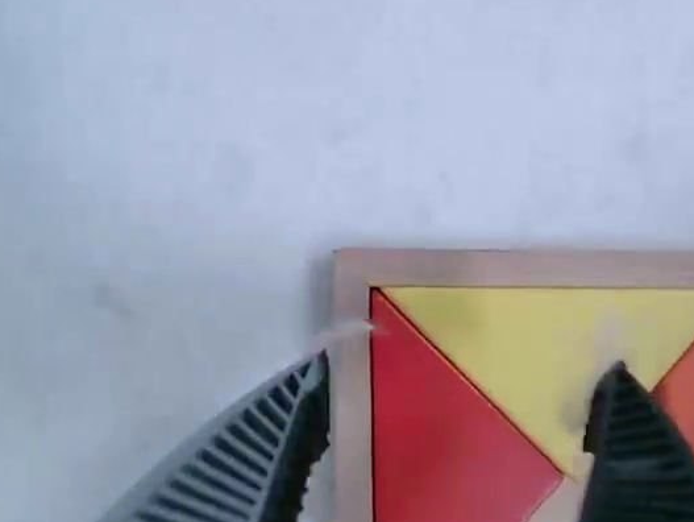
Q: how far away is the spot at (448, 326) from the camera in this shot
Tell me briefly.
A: The distance from the camera to the spot at (448, 326) is 15.0 centimeters.
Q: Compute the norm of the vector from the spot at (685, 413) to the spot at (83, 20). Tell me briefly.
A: Measured in 3D, the distance from the spot at (685, 413) to the spot at (83, 20) is 18.7 centimeters.
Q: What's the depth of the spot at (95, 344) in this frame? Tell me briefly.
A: The camera is separated from the spot at (95, 344) by 15.4 centimeters.
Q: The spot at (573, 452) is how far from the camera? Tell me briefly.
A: The spot at (573, 452) has a depth from the camera of 14.8 centimeters.
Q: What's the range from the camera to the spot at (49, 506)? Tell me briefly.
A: From the lens, the spot at (49, 506) is about 15.0 centimeters away.
